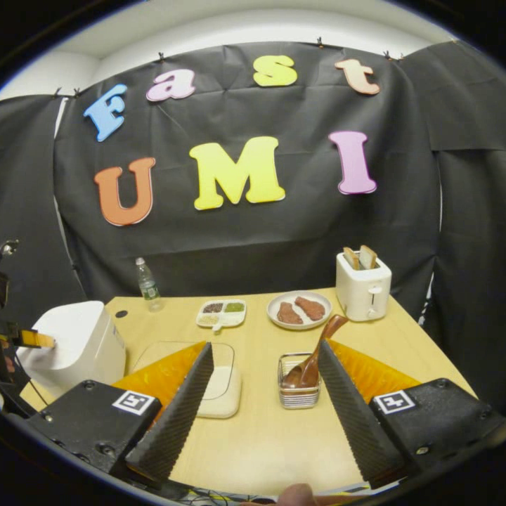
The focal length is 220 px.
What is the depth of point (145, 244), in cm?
84.9
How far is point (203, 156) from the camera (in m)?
0.795
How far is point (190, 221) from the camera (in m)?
0.850
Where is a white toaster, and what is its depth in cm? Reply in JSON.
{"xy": [363, 285], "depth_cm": 54.6}
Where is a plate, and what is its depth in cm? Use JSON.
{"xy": [285, 297], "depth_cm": 75.4}
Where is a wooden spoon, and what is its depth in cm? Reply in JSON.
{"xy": [301, 378], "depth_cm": 33.1}
